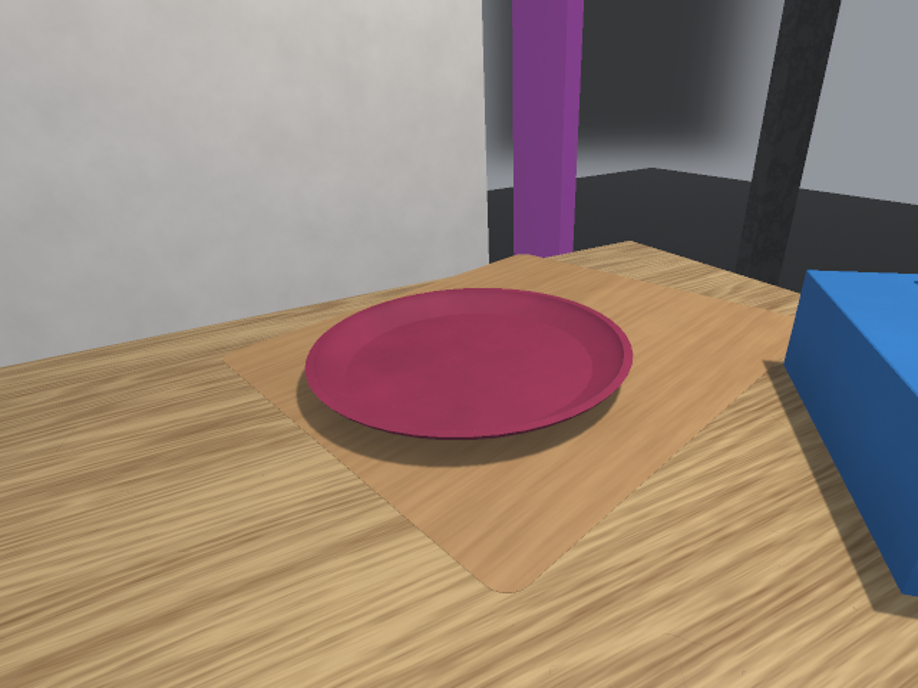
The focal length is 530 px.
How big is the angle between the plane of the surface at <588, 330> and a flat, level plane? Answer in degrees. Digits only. 33
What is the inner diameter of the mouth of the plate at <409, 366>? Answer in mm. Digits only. 183
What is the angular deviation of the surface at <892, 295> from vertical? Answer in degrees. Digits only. 90
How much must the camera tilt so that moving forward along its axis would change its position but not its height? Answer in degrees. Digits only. 26
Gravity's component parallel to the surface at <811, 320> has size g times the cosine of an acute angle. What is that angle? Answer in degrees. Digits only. 0
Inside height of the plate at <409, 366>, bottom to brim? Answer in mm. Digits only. 12
